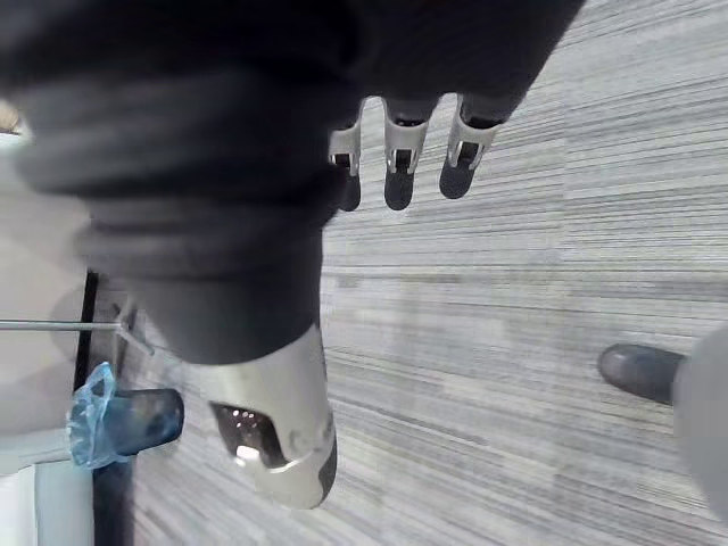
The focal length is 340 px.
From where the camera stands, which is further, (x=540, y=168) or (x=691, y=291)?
(x=540, y=168)

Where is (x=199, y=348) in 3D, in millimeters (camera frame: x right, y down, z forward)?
(-26, 11, 58)

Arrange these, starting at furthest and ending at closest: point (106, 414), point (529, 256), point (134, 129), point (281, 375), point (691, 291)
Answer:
point (106, 414)
point (529, 256)
point (691, 291)
point (281, 375)
point (134, 129)

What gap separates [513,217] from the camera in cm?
57.6

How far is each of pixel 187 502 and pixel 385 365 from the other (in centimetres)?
86.8

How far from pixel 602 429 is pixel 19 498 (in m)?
1.57

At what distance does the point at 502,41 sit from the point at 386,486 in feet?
2.41

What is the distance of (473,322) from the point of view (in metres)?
0.59

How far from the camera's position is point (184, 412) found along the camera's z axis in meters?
1.16

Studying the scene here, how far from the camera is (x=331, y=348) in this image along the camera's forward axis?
2.589 feet

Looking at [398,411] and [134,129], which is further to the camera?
[398,411]

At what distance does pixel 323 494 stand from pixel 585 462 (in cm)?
54.1

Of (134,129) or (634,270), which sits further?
(634,270)

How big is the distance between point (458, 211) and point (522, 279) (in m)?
0.17

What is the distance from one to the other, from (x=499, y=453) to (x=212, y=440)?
0.85 m

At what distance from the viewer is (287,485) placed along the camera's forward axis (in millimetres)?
78

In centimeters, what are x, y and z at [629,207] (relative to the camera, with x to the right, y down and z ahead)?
(38.6, -10.9, 48.1)

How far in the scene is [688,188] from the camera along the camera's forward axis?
0.45 meters

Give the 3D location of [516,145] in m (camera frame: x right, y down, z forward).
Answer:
(0.278, -0.240, 0.589)

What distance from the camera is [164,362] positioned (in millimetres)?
1310

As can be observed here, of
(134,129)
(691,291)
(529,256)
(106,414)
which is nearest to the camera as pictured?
(134,129)

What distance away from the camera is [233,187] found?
1.84 inches

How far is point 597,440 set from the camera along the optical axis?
468mm
